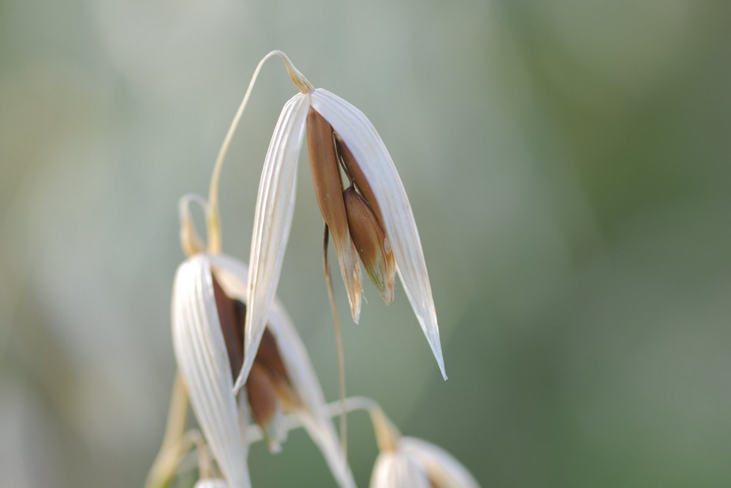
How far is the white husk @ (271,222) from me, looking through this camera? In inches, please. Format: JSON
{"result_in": 3}
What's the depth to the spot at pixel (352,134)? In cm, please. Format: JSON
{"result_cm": 8}
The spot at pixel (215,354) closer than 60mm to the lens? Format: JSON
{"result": false}
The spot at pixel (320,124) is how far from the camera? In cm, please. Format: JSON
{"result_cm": 8}
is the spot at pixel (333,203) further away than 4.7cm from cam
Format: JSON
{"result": true}
